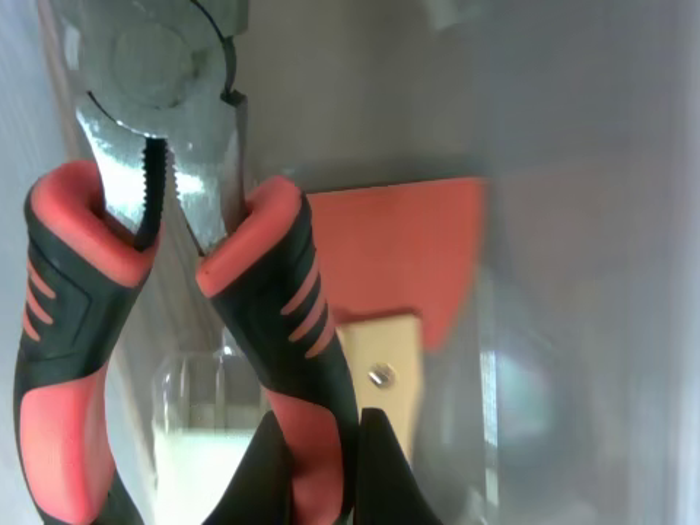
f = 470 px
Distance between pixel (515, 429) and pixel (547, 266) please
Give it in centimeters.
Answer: They're about 8.1 centimeters apart.
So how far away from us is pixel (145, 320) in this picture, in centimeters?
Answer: 18.2 centimeters from the camera.
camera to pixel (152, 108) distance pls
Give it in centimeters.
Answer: 6.0 centimeters, roughly.
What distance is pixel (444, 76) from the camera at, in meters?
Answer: About 0.194 meters.
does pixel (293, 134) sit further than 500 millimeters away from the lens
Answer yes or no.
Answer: no
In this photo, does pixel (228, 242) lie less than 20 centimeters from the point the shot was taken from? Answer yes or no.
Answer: yes
